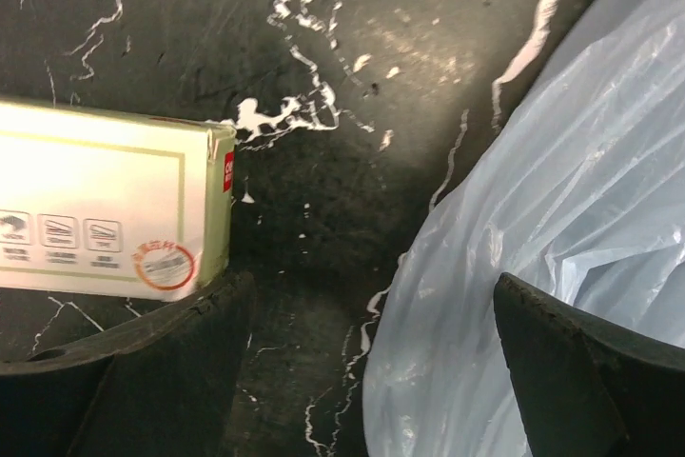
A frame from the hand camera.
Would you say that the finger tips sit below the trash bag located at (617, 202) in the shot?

yes

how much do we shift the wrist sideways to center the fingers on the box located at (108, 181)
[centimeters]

7.4 centimeters to the left

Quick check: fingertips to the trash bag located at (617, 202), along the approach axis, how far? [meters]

around 0.030 meters

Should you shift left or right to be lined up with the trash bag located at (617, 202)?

right

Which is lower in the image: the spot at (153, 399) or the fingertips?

the spot at (153, 399)

